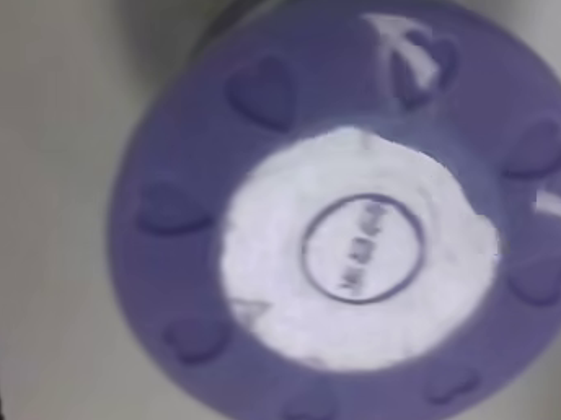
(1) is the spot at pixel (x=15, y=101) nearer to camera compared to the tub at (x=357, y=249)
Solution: No.
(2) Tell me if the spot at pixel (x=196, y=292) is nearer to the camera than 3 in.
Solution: No.
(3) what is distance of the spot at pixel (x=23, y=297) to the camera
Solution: 20.8 cm.
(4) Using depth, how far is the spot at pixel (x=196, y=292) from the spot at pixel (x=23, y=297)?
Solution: 7.4 cm.
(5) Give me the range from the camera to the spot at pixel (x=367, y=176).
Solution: 13.9 cm.
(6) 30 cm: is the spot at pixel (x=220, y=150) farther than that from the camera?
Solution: No.
